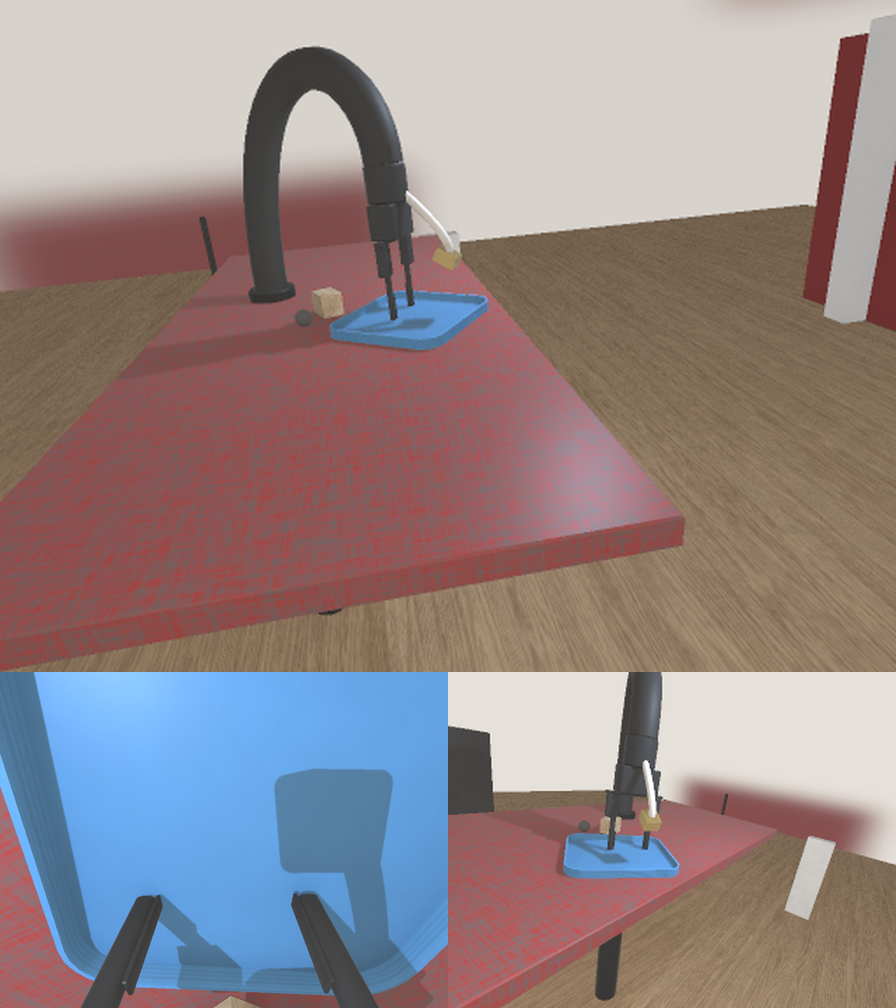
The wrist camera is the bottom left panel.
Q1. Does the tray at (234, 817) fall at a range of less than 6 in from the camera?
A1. Yes.

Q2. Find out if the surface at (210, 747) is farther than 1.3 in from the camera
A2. Yes.

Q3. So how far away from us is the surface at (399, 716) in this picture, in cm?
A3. Approximately 7.2 cm.

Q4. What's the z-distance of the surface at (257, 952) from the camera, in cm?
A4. Approximately 13.3 cm.

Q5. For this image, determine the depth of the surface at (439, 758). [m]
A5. Approximately 0.079 m.

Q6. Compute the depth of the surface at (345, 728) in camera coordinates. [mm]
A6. Approximately 73 mm.

